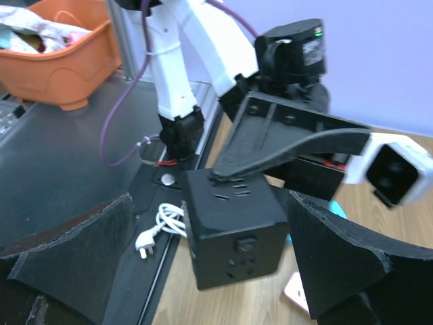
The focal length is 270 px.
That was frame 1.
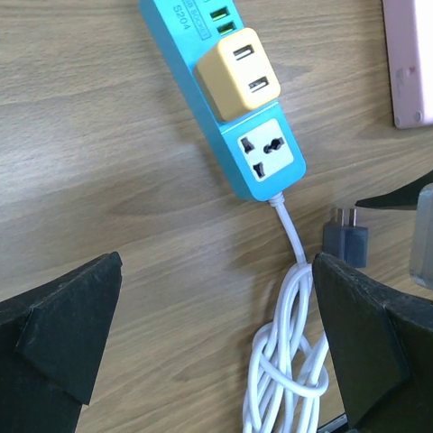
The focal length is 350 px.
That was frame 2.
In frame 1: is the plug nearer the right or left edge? left
